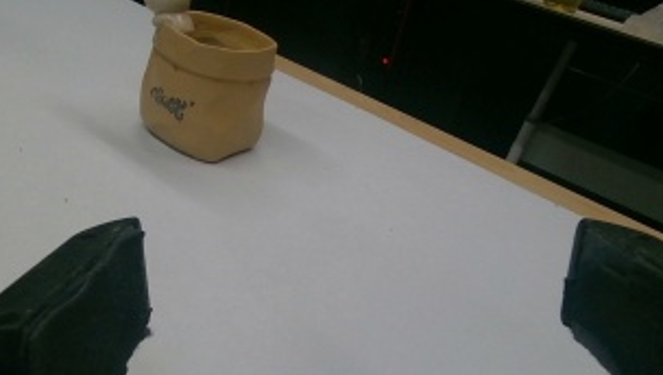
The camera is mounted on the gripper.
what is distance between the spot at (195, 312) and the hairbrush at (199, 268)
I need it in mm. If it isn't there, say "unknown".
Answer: unknown
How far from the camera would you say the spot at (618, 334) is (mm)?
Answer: 80 mm
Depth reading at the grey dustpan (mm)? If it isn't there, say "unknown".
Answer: unknown
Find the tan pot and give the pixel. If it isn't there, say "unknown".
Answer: (208, 86)
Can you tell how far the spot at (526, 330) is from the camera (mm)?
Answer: 246 mm
